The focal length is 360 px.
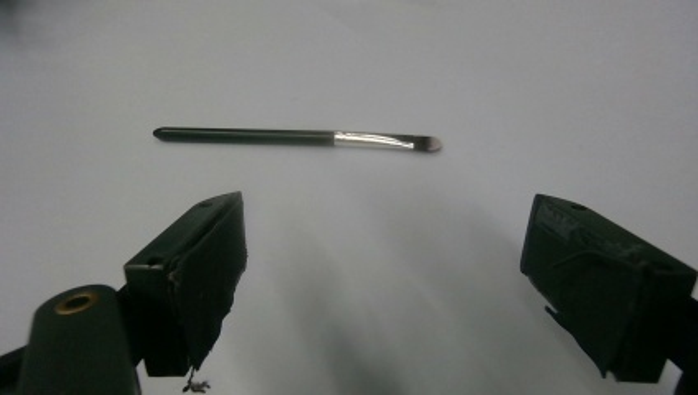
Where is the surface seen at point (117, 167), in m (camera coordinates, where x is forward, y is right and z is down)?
(0.189, -0.123, -0.016)

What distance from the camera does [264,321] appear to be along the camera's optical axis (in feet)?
0.447

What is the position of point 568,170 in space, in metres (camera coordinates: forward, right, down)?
(0.170, 0.105, -0.013)

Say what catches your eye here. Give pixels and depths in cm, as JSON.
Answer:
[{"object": "silver ferrule", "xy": [372, 140], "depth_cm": 18.6}]

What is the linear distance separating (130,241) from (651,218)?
0.750 ft

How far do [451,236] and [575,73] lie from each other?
14.1 cm

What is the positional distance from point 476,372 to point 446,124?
12.3 cm

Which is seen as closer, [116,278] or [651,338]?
[651,338]

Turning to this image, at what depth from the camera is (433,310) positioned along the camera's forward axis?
0.135 m

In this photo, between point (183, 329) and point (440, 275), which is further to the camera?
point (440, 275)

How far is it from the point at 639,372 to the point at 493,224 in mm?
94

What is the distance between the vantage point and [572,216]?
0.242 ft

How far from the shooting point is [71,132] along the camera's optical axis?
208mm

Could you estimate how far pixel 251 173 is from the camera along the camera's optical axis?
181 millimetres

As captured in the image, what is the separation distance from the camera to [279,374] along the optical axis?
12.5 centimetres

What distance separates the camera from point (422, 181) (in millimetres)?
171

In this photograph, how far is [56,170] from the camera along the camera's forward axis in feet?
0.623
